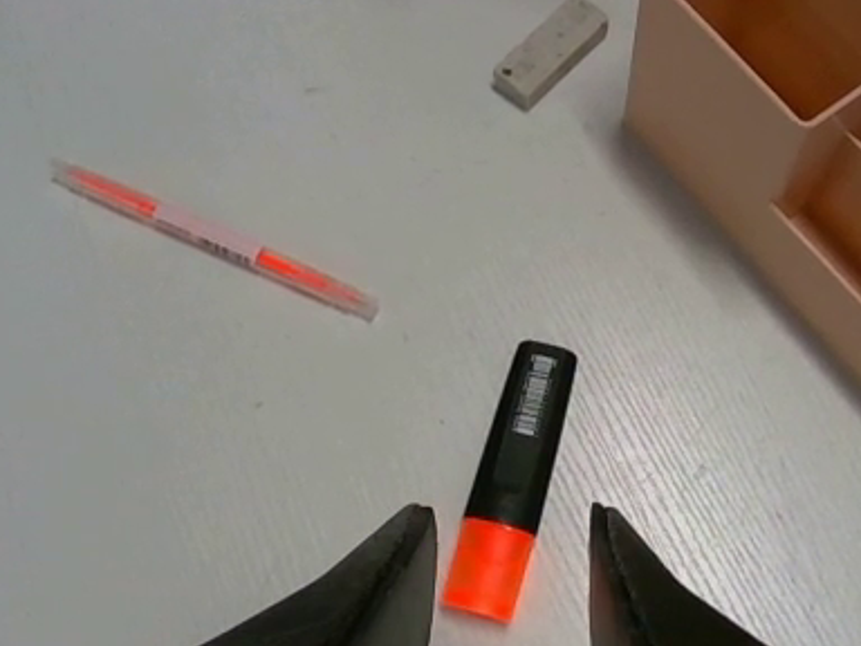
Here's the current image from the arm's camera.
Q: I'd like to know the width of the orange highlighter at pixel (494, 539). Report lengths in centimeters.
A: approximately 2.5 cm
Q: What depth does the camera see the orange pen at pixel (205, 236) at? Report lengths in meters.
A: approximately 0.357 m
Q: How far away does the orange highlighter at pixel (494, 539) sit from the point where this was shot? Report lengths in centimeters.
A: approximately 31.2 cm
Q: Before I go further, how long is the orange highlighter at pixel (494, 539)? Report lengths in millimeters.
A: approximately 103 mm
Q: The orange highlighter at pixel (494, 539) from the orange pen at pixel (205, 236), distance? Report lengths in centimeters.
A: approximately 17.4 cm
